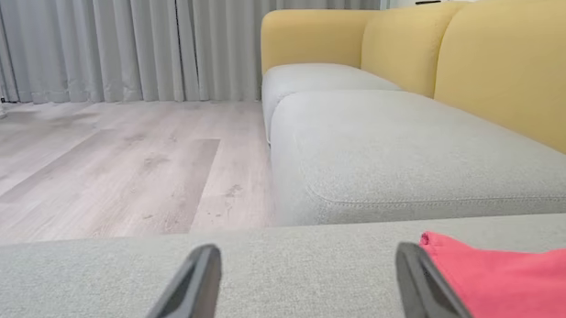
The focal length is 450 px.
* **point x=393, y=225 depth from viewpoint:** 47.4 centimeters
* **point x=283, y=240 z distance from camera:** 43.6 centimeters
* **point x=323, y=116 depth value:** 113.7 centimeters
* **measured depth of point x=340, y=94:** 142.4 centimeters
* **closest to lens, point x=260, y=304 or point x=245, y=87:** Point x=260, y=304
